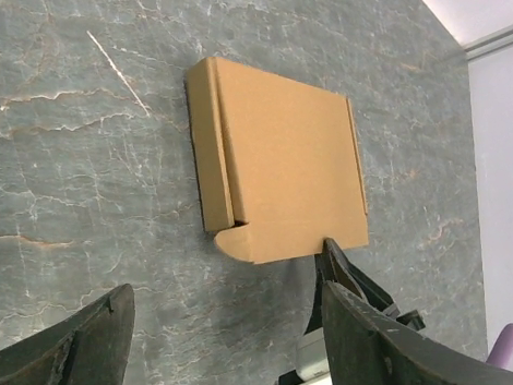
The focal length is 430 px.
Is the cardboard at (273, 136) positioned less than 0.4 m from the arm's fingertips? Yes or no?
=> yes
